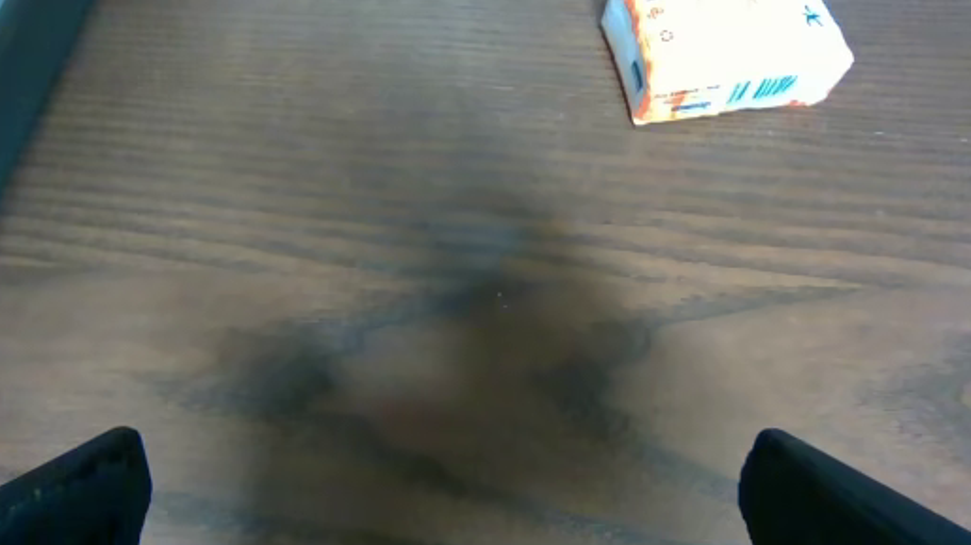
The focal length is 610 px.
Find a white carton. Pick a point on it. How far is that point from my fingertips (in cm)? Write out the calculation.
Where the fingertips would meet: pixel (437, 463), depth ≈ 9.5 cm
White carton: pixel (726, 40), depth ≈ 20.8 cm
Ahead = object depth - fingertip depth = 20.8 - 9.5 = 11.3 cm
Right of the fingertips ≈ 9.8 cm
Down from the fingertips ≈ -10.4 cm
Distance = sqrt(ahead^2 + right^2 + down^2) = sqrt(11.3^2 + 9.8^2 + (-10.4)^2) = 18.2 cm
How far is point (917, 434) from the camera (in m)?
0.182
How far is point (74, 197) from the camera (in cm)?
21.5
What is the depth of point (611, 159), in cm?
22.1
